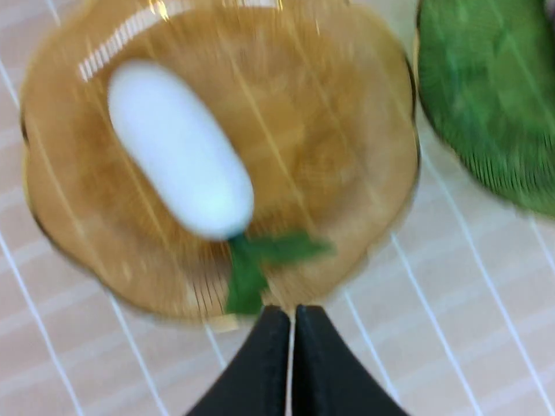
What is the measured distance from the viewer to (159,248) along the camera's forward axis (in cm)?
35.4

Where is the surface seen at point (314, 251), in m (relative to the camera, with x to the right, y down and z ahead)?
(0.025, 0.029, 0.353)

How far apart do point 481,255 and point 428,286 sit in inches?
1.76

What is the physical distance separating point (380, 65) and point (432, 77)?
0.05 metres

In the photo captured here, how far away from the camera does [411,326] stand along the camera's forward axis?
0.36 m

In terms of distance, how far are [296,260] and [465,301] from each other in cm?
12.4

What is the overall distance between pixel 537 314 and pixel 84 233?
12.43 inches

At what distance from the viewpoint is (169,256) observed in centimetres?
35.4

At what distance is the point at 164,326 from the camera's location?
1.153 feet

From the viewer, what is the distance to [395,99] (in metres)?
0.35

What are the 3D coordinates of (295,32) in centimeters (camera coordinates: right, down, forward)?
(1.2, -11.8, 35.1)

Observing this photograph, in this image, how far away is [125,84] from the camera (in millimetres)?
321

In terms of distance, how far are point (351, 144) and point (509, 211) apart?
0.12 m

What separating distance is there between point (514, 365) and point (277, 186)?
20.9 cm

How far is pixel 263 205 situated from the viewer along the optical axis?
0.36 meters

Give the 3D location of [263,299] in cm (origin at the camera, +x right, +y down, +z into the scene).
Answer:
(-0.9, 5.9, 33.7)

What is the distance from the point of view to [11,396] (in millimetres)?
341

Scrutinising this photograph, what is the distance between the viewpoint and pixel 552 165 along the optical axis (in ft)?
1.21
